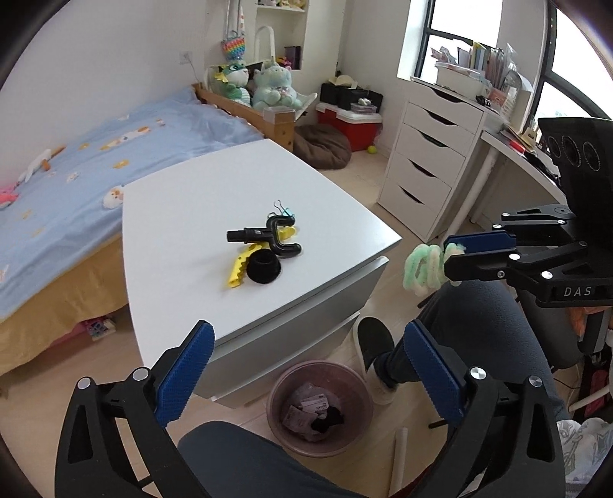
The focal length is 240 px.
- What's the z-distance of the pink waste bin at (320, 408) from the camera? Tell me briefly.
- Approximately 515 millimetres.
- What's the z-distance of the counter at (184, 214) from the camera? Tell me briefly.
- Approximately 304 millimetres.
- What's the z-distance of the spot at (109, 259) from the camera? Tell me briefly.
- Approximately 419 millimetres.
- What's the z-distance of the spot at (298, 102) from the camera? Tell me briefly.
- Approximately 1075 millimetres.
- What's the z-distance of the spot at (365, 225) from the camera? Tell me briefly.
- Approximately 321 millimetres.
